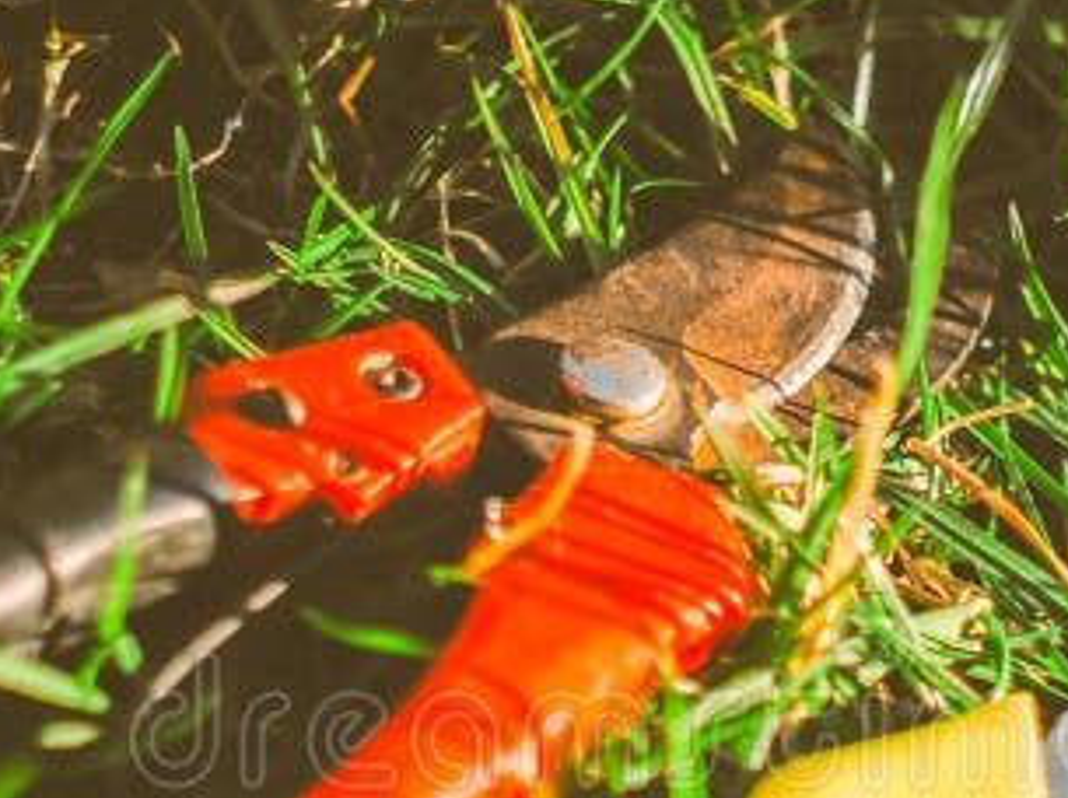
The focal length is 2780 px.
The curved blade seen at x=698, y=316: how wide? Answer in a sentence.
A gripper closing on the curved blade seen at x=698, y=316 needs an opening of about 2.9 centimeters.
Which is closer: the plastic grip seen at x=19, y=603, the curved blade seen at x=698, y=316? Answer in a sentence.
Measured from the camera, the closer of the plastic grip seen at x=19, y=603 and the curved blade seen at x=698, y=316 is the plastic grip.
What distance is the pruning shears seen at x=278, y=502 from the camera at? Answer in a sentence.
The z-distance from the camera to the pruning shears seen at x=278, y=502 is 36.1 centimeters.
